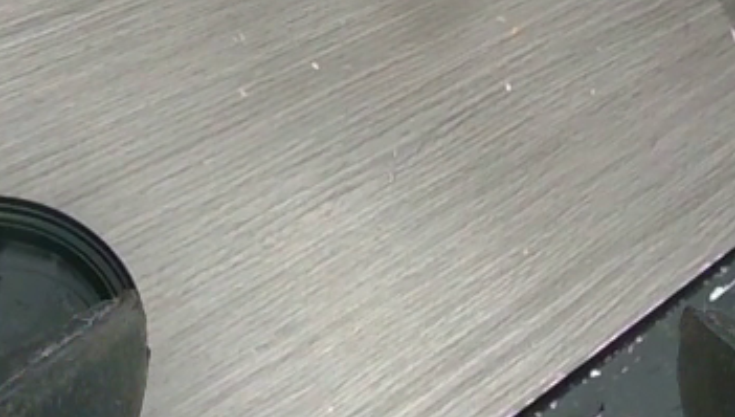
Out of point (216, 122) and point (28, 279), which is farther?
point (216, 122)

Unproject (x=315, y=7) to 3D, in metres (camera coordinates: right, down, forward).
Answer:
(-0.022, -0.086, 0.389)

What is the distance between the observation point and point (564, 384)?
407 mm

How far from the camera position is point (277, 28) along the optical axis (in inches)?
14.94

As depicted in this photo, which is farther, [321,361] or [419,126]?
[419,126]

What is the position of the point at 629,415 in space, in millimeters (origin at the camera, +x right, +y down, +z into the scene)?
(123, 97, 416)

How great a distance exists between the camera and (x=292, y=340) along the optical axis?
35.8 centimetres

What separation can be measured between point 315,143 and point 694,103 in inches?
8.53

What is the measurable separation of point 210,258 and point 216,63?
7.8cm

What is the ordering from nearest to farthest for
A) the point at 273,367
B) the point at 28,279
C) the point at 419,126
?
the point at 28,279, the point at 273,367, the point at 419,126

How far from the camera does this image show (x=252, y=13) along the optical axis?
0.376 metres

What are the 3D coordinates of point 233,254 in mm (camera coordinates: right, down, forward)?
(-51, 18, 355)

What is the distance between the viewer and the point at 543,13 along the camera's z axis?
0.438 metres

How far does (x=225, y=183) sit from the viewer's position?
0.358 meters

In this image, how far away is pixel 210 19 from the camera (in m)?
0.368

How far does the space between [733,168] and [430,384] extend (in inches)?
8.48

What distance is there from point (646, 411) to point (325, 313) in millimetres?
167

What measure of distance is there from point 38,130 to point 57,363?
9.28 inches

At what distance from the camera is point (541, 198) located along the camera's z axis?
41.8cm

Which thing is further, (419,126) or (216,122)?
(419,126)

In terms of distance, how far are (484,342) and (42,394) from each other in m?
0.297

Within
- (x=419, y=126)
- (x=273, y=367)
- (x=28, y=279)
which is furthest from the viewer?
(x=419, y=126)

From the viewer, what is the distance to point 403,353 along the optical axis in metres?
0.376
